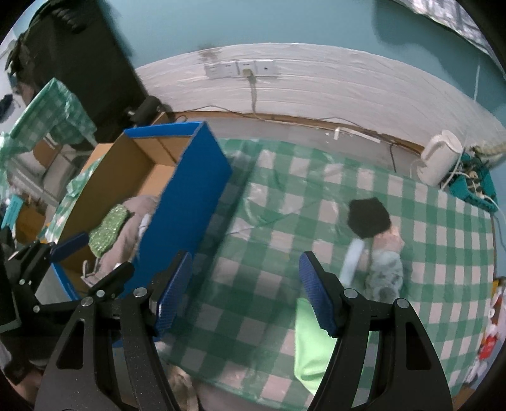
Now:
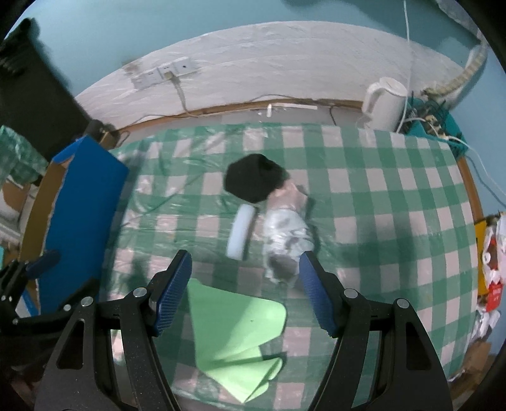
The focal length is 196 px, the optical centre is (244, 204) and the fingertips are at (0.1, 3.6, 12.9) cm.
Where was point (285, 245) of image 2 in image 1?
[392, 281]
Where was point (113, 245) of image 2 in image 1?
[213, 252]
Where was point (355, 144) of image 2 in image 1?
[434, 203]
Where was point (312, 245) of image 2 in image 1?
[402, 282]
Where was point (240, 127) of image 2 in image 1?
[356, 164]
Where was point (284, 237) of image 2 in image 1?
[392, 275]
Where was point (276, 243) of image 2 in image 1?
[387, 278]
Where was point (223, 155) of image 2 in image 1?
[339, 186]
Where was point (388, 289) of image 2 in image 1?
[432, 321]
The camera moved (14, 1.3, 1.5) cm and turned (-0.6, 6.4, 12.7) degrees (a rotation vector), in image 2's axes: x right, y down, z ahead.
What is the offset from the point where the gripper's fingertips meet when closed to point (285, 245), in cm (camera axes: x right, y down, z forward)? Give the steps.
In image 1: (392, 281)
Lens distortion: too large to triangulate
Estimated depth ≈ 18.6 cm
Right of the camera ≈ 4.0 cm
Down from the camera ≈ 4.0 cm
Offset = (right, down, depth) − fingertips = (4.0, 4.0, 18.6) − (0.1, 3.6, 12.9) = (3.9, 0.4, 5.7) cm
Between the fingers? no
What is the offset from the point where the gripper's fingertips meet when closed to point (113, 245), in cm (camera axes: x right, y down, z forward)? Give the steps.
In image 1: (213, 252)
Lens distortion: too large to triangulate
Estimated depth ≈ 24.9 cm
Right of the camera ≈ -20.5 cm
Down from the camera ≈ 6.3 cm
Offset = (right, down, depth) − fingertips = (-20.5, 6.3, 24.9) − (0.1, 3.6, 12.9) = (-20.6, 2.7, 12.0) cm
Between the fingers? no
